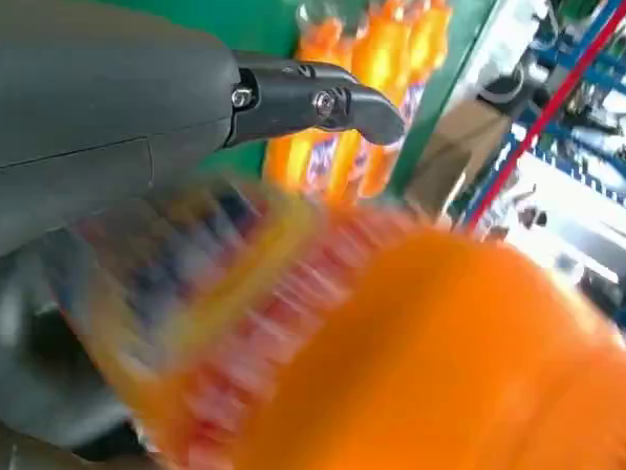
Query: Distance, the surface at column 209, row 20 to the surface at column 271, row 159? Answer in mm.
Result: About 159 mm.
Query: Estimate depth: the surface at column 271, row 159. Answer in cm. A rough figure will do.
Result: About 46 cm.
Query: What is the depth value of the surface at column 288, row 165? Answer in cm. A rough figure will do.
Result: About 45 cm.
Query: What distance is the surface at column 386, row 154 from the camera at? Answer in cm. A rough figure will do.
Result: About 61 cm.
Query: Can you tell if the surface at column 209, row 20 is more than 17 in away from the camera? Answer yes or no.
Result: No.
